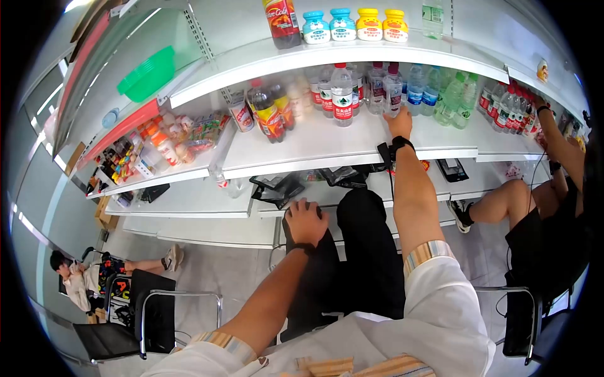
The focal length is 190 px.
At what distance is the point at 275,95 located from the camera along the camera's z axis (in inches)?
20.99

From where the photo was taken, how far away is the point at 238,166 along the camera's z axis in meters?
0.612

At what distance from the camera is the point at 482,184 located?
2.370 feet

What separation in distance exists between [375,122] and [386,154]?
188 mm

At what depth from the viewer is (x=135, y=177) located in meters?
0.778

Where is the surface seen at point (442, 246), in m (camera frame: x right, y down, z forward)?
(0.203, 0.088, 0.221)

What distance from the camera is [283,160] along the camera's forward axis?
59.4cm

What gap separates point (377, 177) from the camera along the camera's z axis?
0.844m

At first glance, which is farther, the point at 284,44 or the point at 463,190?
the point at 463,190

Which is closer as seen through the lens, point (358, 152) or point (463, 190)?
point (358, 152)

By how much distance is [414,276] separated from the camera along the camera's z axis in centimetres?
21.6

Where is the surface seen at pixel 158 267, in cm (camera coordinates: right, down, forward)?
(-120.4, 66.8, 116.1)

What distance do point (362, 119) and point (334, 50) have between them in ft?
1.274

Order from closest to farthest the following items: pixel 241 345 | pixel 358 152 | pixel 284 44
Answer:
pixel 241 345 → pixel 284 44 → pixel 358 152

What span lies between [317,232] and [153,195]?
129.5 cm

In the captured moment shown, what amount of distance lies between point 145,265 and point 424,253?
6.019ft

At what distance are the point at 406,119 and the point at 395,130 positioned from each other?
0.060m

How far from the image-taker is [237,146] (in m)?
0.676

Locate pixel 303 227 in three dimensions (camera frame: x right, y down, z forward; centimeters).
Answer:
(-0.2, 10.7, 50.5)

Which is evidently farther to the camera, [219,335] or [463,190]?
[463,190]

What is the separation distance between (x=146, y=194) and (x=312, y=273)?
1.379m

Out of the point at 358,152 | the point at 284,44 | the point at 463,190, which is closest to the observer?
the point at 284,44

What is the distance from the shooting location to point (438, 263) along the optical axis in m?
0.203
